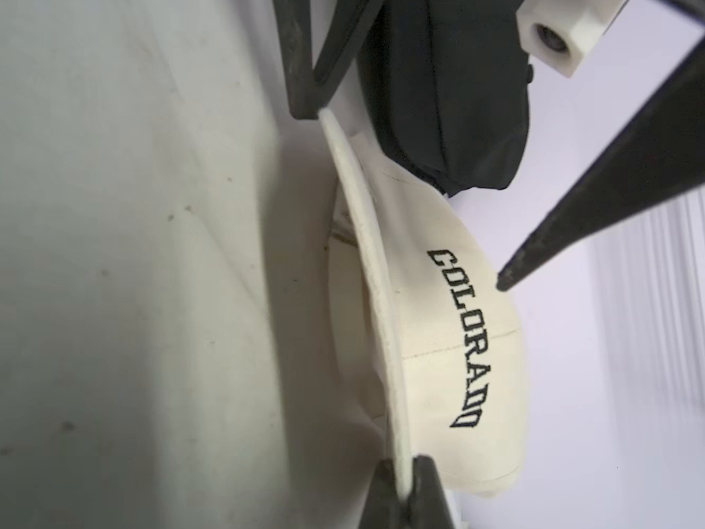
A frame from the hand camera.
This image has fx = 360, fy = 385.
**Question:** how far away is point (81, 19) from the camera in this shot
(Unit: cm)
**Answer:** approx. 8.9 centimetres

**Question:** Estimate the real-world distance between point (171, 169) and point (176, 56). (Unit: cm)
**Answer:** approx. 3.3 centimetres

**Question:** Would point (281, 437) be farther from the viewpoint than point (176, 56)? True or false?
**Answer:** true

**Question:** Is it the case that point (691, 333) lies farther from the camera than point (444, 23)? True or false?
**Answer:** true

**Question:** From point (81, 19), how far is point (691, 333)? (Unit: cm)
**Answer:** approx. 53.8 centimetres

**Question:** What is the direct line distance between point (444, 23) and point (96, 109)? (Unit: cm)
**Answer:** approx. 27.9 centimetres

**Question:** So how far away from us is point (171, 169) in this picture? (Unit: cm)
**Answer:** approx. 10.5 centimetres

